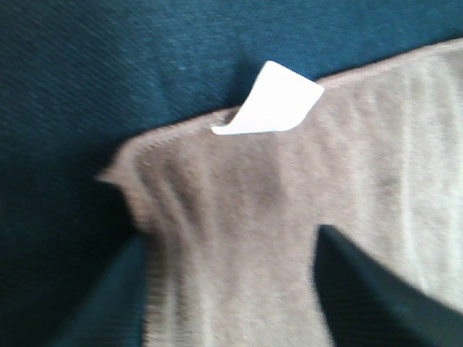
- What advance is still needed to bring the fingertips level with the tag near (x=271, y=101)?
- That'd be 2.4 cm.
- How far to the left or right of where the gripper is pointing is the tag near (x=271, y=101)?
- Roughly 1.5 cm to the right for the tag near (x=271, y=101).
